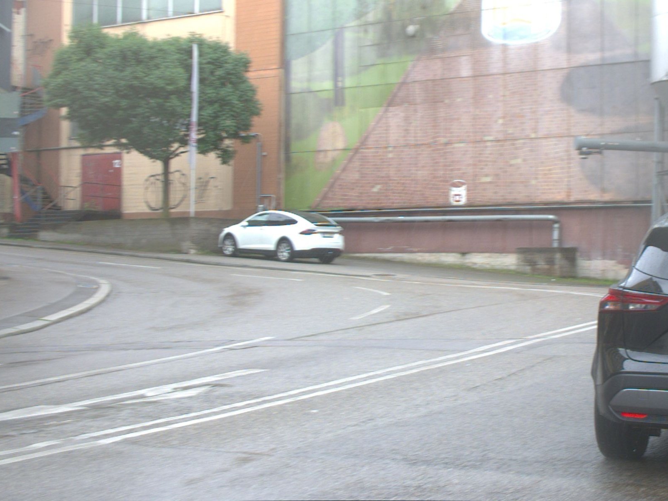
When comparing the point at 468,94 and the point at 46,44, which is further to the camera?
the point at 46,44

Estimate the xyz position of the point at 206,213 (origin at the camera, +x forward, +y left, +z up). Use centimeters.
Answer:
(4982, 444, 128)

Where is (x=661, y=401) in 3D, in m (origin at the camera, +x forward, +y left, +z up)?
(7.88, -1.81, -0.83)

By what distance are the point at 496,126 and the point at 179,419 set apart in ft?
133

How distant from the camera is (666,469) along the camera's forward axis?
314 inches

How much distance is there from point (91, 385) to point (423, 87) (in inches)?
1578

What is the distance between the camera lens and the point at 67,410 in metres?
11.5

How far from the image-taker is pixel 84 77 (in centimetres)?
5077

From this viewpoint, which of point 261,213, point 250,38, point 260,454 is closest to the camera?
point 260,454

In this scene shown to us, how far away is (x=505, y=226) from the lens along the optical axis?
50.1m

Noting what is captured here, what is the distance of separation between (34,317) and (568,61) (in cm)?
3044

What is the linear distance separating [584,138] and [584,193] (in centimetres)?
186

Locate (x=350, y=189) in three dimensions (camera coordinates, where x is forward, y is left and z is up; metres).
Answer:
(54.61, -0.63, 2.32)

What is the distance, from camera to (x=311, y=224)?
152 feet

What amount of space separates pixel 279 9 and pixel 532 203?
14.1 metres

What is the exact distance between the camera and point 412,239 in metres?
52.4

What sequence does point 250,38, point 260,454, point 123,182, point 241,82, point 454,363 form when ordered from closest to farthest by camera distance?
1. point 260,454
2. point 454,363
3. point 241,82
4. point 250,38
5. point 123,182

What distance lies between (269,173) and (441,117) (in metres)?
8.23

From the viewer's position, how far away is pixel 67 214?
59.5 metres

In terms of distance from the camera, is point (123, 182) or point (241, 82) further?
point (123, 182)

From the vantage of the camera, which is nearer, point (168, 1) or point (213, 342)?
point (213, 342)

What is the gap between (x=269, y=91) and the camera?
5217 cm

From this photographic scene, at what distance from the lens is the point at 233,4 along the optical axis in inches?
2286
